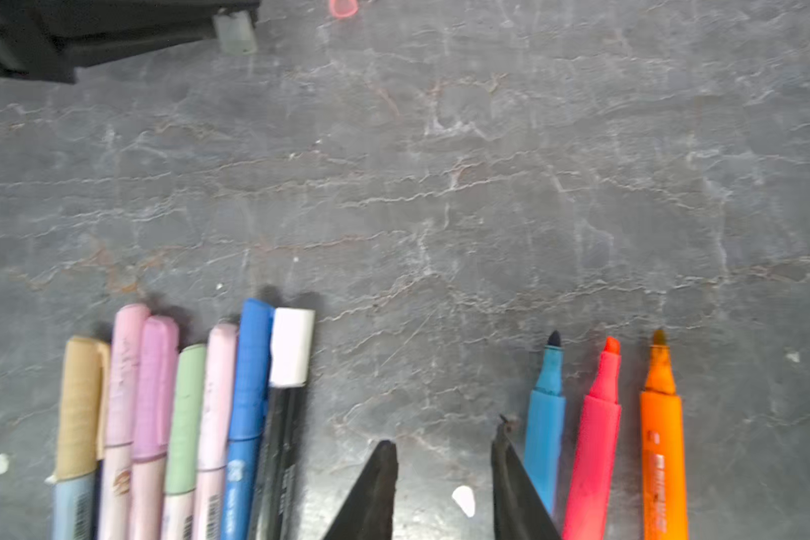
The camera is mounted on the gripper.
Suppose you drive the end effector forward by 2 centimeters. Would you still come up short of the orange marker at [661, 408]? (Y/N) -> Y
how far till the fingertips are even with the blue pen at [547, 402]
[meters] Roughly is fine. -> The blue pen at [547, 402] lies ahead of the gripper tips, along the gripper axis, by 0.04 meters.
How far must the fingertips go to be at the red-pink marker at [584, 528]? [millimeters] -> From the fingertips, the distance to the red-pink marker at [584, 528] comes to 83 millimeters.
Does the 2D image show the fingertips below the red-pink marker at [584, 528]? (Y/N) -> N.
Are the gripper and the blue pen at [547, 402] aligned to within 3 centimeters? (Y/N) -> N
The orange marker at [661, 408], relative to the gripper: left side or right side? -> With respect to the fingers, the orange marker at [661, 408] is located on the right.
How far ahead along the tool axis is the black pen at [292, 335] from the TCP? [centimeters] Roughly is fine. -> Looking down the gripper's axis, the fingertips are behind the black pen at [292, 335] by 6 centimeters.
